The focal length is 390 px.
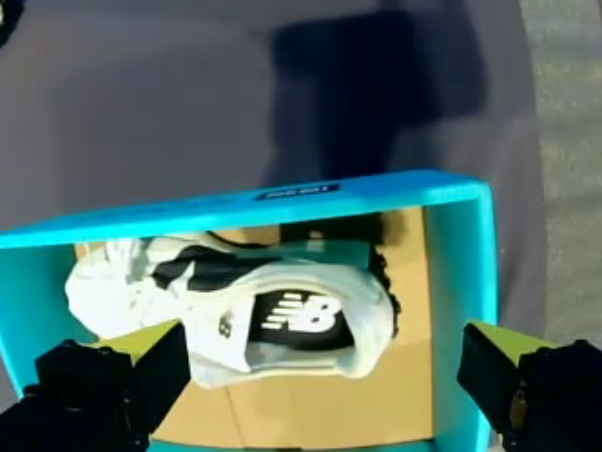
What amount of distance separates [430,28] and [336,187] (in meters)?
0.18

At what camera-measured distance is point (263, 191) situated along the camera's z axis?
0.29 m

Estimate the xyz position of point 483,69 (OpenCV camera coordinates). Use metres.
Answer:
(0.162, -0.136, 0.293)

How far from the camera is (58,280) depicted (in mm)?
337

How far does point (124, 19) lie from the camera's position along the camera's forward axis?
1.035 ft

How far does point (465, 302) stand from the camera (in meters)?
0.23

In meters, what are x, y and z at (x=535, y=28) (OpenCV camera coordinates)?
(0.225, -0.185, 0.281)

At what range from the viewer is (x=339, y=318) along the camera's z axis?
0.963 feet

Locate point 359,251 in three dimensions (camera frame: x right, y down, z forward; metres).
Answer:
(0.047, 0.021, 0.309)

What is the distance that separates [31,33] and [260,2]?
287mm

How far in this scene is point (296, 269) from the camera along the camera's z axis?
25.4 centimetres

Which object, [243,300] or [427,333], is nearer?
[243,300]

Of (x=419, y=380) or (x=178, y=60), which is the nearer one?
(x=178, y=60)

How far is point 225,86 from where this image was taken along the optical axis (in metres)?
0.32

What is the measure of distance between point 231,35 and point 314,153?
0.13 m

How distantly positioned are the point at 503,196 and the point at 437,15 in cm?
17.5

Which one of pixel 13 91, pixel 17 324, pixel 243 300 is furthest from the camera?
pixel 13 91

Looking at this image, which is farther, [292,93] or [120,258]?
[292,93]

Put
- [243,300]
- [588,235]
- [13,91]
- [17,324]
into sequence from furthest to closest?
[13,91], [588,235], [17,324], [243,300]

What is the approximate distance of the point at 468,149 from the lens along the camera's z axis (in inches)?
12.12

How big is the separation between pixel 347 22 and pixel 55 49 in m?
0.32

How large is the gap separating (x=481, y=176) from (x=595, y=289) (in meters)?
0.19

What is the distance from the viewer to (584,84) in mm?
287
